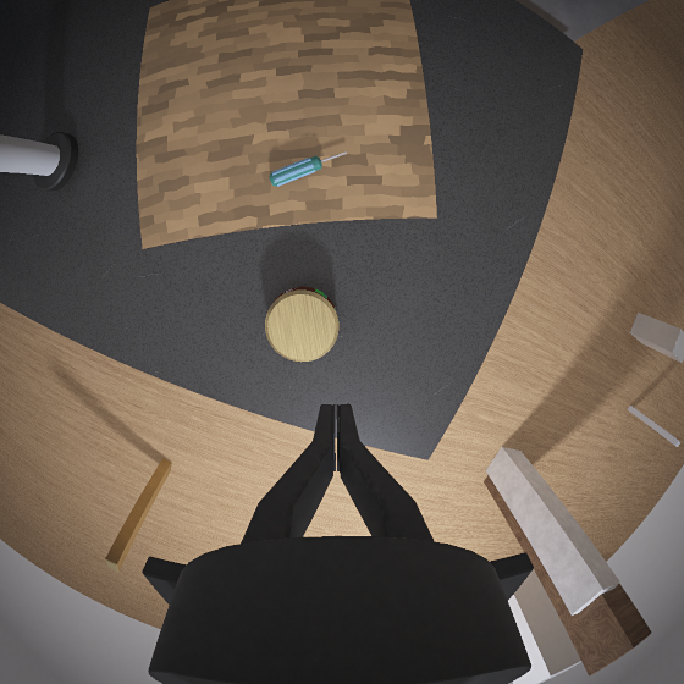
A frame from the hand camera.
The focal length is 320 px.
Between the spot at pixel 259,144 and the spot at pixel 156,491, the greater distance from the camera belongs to the spot at pixel 156,491.
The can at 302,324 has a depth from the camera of 35.7 cm.
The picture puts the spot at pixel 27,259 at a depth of 32.8 cm.
